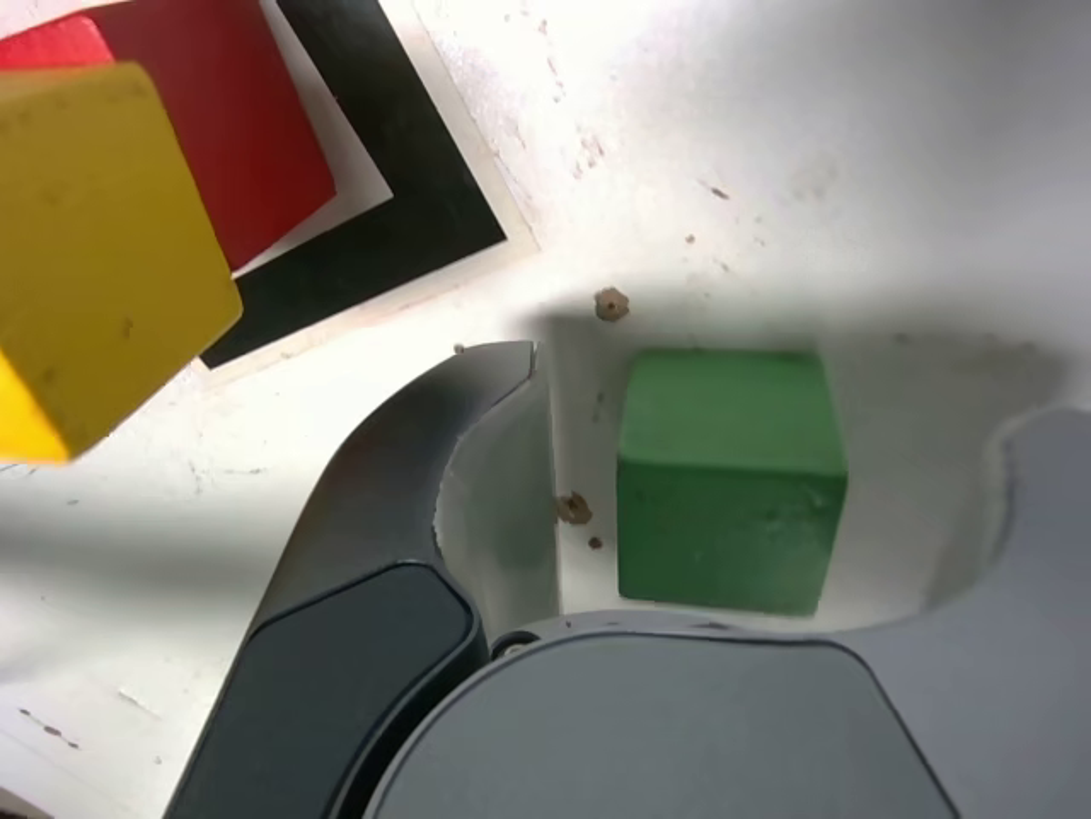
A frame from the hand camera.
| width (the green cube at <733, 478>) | 3.8 cm |
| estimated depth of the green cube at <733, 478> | 11.4 cm |
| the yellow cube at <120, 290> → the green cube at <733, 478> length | 9.8 cm |
